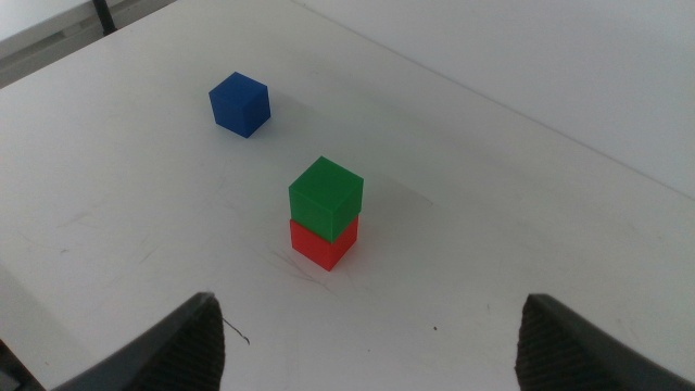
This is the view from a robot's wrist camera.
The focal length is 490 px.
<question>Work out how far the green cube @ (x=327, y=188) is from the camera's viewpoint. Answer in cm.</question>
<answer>44.8 cm</answer>
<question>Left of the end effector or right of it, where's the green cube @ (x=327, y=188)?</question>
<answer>left</answer>
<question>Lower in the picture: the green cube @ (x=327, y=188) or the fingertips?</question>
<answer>the fingertips</answer>
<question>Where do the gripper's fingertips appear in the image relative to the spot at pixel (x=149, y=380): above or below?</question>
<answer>above</answer>
